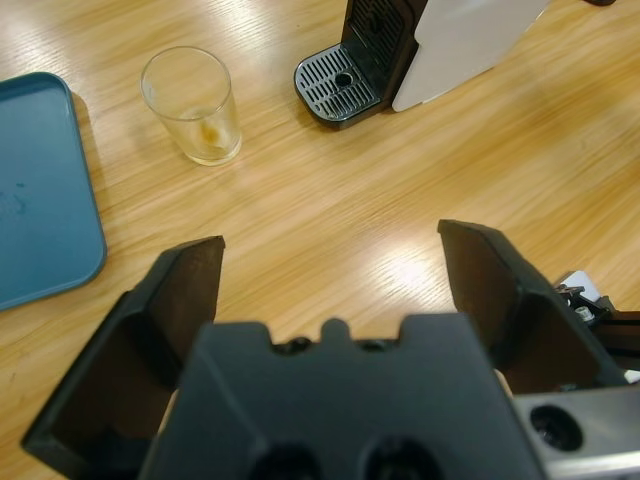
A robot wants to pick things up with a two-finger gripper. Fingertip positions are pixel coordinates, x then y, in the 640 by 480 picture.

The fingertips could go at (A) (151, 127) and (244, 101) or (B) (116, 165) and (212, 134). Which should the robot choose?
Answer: A

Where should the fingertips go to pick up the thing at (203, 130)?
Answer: [[144, 114], [240, 85]]

